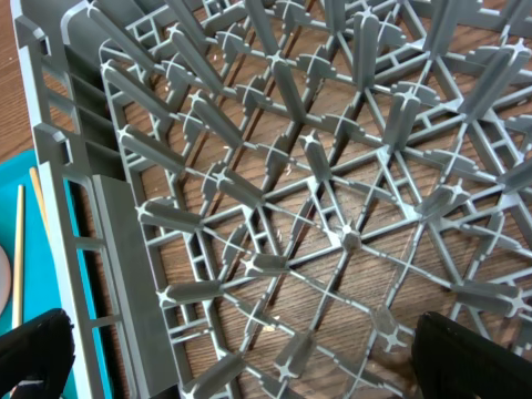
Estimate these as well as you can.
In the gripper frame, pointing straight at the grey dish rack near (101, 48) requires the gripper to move up.
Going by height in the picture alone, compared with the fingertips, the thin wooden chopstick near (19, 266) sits higher.
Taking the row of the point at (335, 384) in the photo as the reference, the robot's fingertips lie above it.
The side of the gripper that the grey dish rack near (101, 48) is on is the left.
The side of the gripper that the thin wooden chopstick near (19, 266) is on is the left.
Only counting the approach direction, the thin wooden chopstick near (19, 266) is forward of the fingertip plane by 21 cm.
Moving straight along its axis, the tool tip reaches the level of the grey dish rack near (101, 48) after 30 cm.
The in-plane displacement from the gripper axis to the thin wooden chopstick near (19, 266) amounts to 21 cm to the left and 13 cm down.
